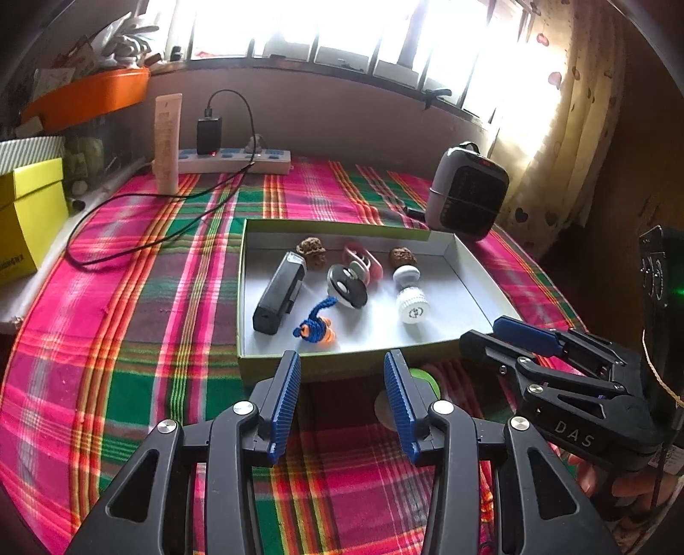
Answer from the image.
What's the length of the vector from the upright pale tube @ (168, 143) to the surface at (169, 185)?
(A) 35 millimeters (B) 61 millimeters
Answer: (B)
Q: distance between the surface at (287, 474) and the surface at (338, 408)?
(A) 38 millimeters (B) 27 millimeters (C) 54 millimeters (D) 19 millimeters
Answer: (C)
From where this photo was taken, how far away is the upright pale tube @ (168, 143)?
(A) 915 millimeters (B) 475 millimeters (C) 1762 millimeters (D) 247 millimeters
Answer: (D)
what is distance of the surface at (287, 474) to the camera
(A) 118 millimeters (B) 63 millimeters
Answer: (A)
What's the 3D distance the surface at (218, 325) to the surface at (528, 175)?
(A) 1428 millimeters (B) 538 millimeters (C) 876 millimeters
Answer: (C)
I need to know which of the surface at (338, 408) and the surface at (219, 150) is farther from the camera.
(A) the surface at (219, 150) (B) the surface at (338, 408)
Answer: (A)
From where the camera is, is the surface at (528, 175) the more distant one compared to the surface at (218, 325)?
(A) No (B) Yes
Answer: (B)
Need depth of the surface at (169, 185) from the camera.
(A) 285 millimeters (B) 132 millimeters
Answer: (A)
